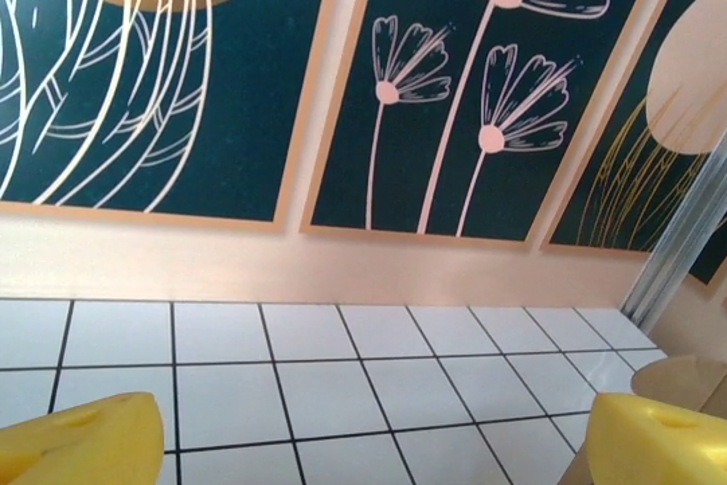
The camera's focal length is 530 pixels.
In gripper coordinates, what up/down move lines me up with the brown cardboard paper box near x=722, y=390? Down: 14.6 centimetres.
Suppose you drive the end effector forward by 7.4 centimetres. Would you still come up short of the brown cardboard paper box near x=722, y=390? Yes.
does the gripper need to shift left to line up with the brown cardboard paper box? No.
